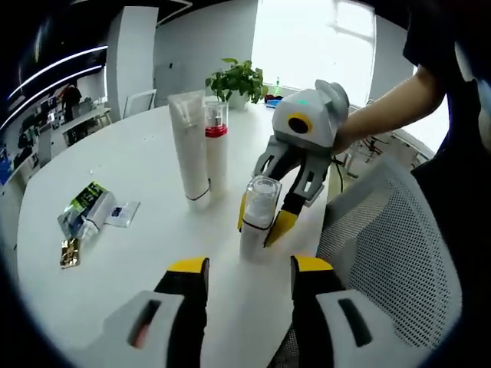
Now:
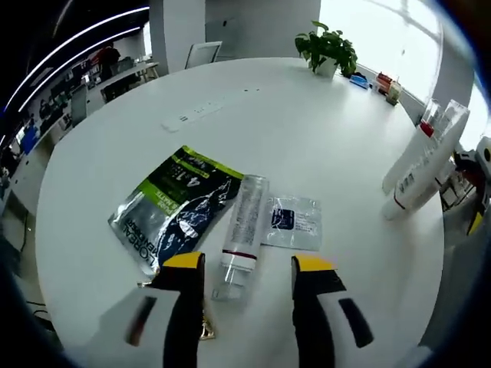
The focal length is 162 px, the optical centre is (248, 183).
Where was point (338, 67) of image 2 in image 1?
[248, 96]
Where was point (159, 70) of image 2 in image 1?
[111, 116]
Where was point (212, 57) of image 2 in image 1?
[149, 104]
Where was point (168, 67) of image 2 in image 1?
[119, 112]
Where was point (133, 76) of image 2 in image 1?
[91, 120]
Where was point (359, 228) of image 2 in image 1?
[159, 217]
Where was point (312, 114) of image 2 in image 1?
hidden
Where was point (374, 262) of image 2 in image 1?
[164, 239]
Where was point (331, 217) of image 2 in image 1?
[142, 210]
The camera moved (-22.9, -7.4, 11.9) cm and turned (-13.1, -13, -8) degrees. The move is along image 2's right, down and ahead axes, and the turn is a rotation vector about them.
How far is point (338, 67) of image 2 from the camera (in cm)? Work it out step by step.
In image 1: (248, 96)
Lens distortion: too large to triangulate
Depth: about 59.7 cm
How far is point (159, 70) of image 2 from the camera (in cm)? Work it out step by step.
In image 1: (111, 116)
Lens distortion: too large to triangulate
Depth: about 189.7 cm
